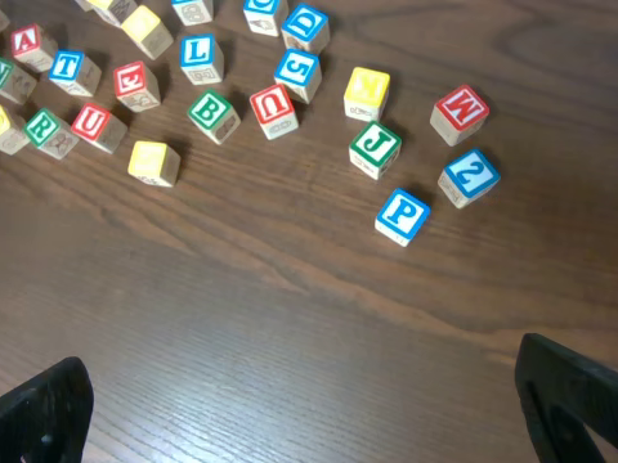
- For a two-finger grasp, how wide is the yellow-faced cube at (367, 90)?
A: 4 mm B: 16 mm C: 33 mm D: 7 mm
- C
